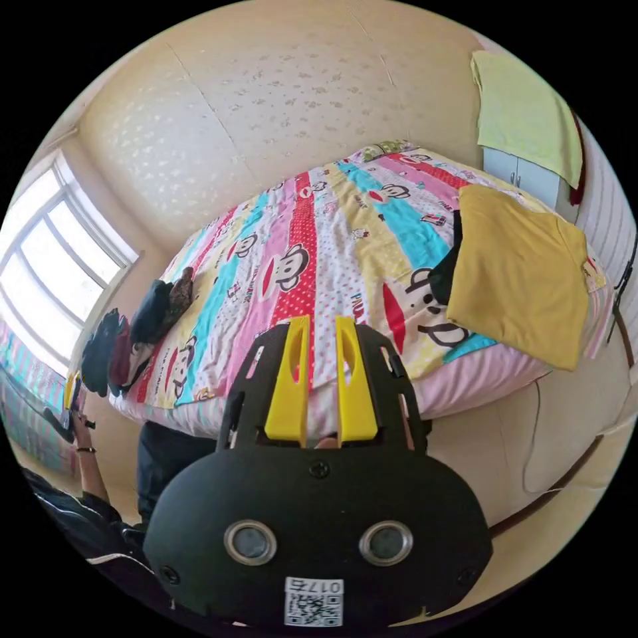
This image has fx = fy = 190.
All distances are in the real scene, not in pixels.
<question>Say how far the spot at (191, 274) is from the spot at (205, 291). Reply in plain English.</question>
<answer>Straight line: 21.1cm.</answer>
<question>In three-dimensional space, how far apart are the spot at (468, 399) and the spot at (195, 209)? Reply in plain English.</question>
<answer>Best guess: 240.1cm.</answer>
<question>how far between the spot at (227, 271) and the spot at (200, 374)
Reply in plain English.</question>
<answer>It comes to 49.8cm.</answer>
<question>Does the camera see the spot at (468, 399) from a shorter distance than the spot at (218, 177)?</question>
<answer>Yes.</answer>
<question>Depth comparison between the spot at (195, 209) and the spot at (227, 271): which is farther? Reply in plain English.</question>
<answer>Probably the spot at (195, 209).</answer>
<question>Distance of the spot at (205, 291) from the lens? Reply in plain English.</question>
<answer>76.2cm.</answer>
